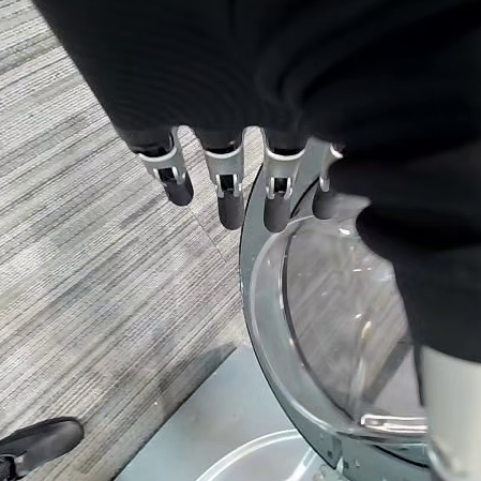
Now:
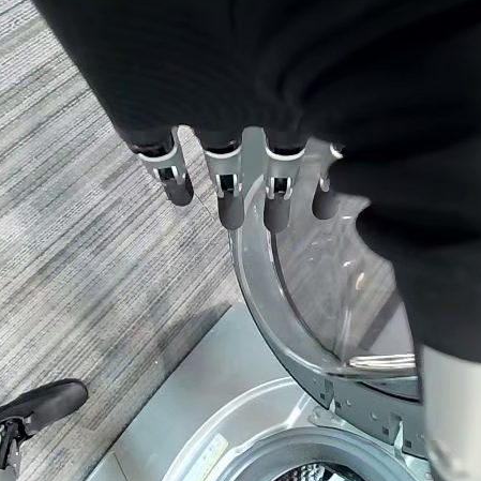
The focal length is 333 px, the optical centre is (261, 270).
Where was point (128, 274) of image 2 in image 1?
[136, 311]
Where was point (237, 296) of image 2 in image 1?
[243, 338]
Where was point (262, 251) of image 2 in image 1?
[273, 297]
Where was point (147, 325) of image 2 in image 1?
[150, 363]
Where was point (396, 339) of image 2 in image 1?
[407, 397]
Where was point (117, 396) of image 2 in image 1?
[113, 438]
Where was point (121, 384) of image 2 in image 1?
[118, 424]
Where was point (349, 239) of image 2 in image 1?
[357, 289]
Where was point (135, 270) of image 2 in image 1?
[144, 308]
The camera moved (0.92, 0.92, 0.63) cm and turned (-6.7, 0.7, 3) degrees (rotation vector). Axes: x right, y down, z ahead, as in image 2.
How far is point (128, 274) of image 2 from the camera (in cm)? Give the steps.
In image 1: (136, 311)
Lens distortion: small
Corrected for the turn = (136, 311) rotated by (6.7, -0.7, -3) degrees = (134, 279)
Parallax in x = 134 - 128 = 6 px, too small to triangulate
Depth by eye ≈ 59.6 cm
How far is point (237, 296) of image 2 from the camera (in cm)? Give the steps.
In image 1: (243, 338)
Lens distortion: small
Corrected for the turn = (243, 338) rotated by (6.7, -0.7, -3) degrees = (242, 299)
Parallax in x = 242 - 237 = 5 px, too small to triangulate
Depth by eye ≈ 67.1 cm
